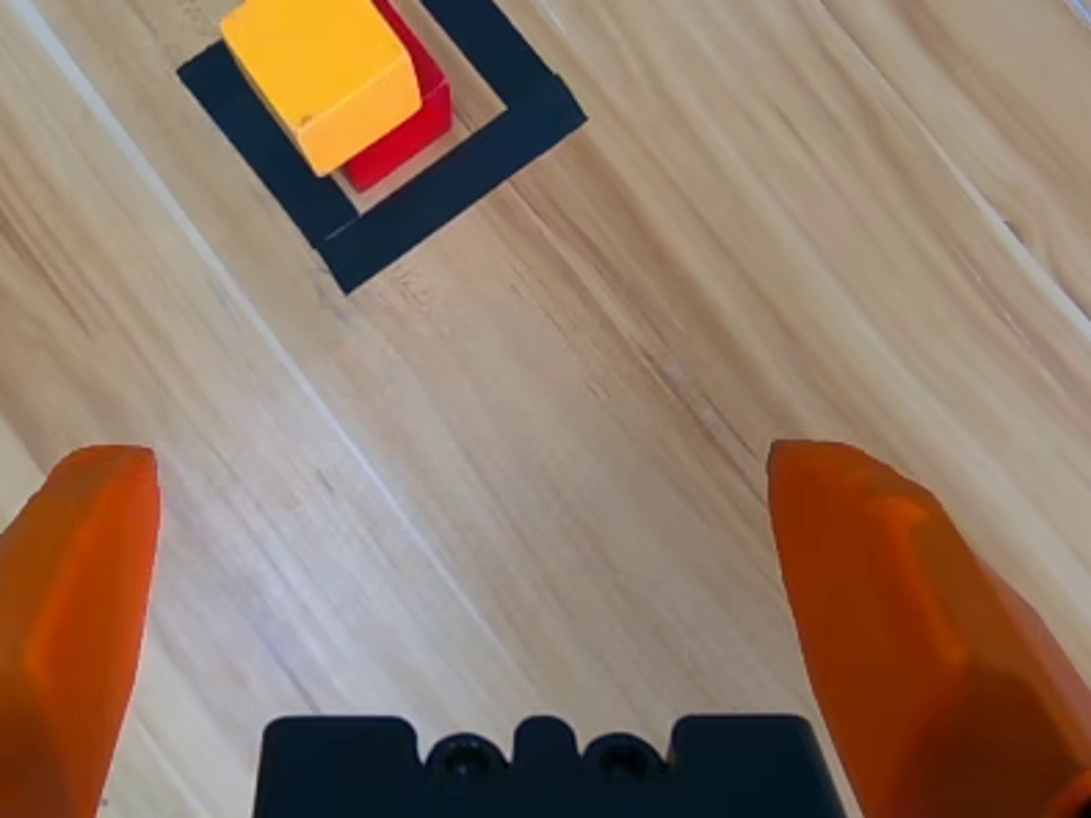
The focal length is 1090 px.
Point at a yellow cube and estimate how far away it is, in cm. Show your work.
Pixel: (316, 45)
Opposite edges: (266, 103), (382, 19)
Apparent size = sqrt((382 - 266)**2 + (103 - 19)**2) = 143 px
Physical size ~ 3.9 cm
Depth = focal length * physical size / apparent size = 1090 * 3.9 / 143 = 29.7 cm
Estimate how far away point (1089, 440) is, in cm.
34.7
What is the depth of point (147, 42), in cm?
38.1
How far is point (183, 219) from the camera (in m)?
0.374
